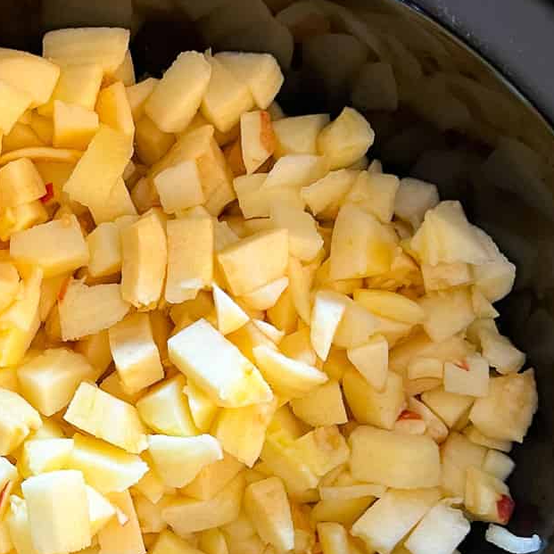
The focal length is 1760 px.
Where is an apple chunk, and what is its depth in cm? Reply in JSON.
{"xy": [393, 458], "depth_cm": 46.0}
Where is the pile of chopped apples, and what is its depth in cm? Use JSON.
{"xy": [55, 382], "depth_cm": 44.8}
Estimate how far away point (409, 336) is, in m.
0.470
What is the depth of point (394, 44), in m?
0.431
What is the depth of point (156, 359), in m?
0.450
